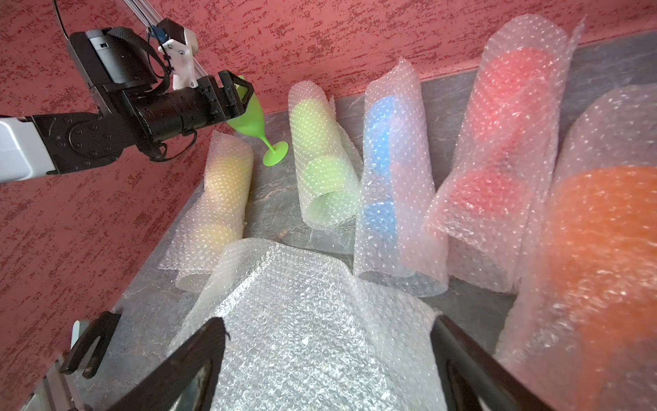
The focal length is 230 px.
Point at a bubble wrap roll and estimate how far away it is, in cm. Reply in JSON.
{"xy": [493, 186], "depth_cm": 19.8}
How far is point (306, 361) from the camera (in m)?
0.273
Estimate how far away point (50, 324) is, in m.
0.506
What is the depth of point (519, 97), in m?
0.231
